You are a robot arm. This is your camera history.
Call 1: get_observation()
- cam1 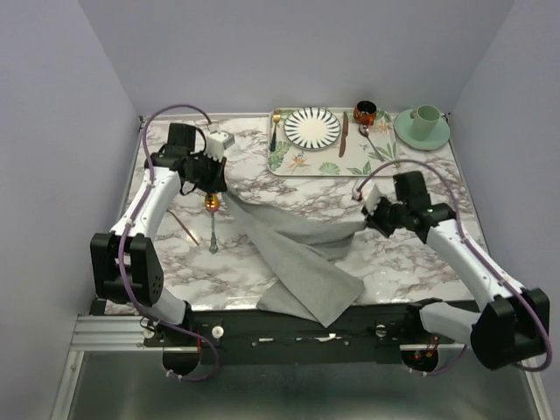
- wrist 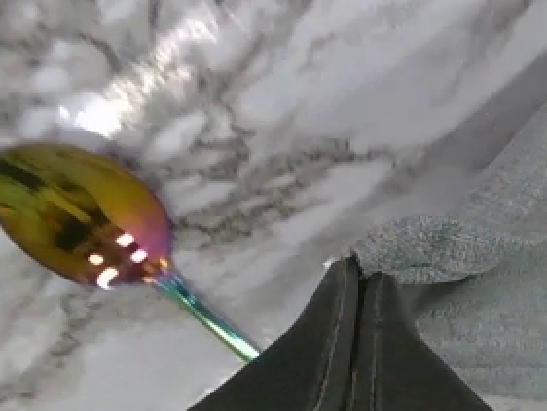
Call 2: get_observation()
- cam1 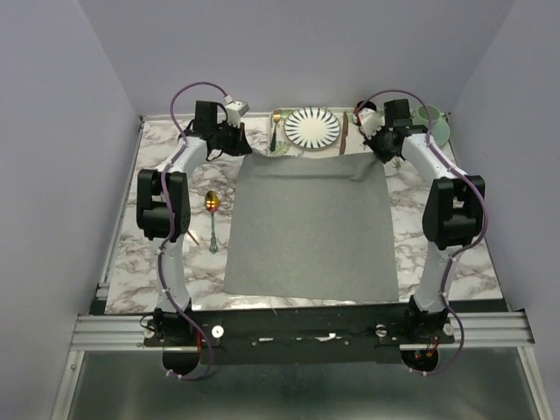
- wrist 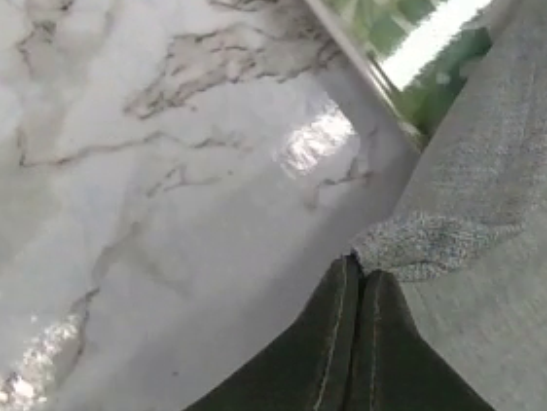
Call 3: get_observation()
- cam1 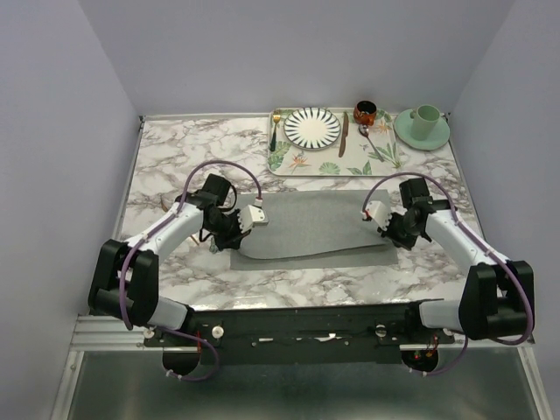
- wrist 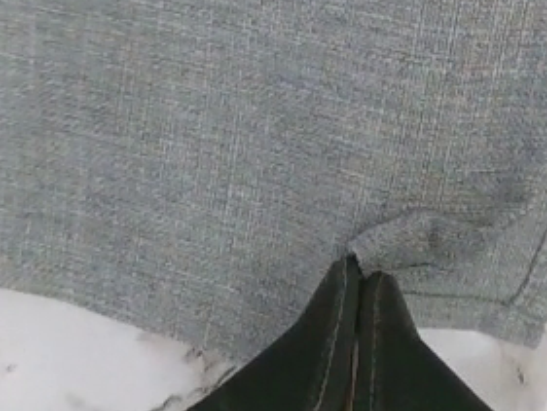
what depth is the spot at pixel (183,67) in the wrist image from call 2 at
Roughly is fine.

0.23 meters

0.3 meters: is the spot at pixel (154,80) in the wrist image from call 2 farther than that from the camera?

no

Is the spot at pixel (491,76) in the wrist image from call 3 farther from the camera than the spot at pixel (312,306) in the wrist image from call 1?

yes

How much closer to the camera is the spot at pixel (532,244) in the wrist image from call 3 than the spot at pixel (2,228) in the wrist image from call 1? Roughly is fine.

0.08 meters

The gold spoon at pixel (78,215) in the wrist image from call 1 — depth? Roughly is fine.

0.25 meters

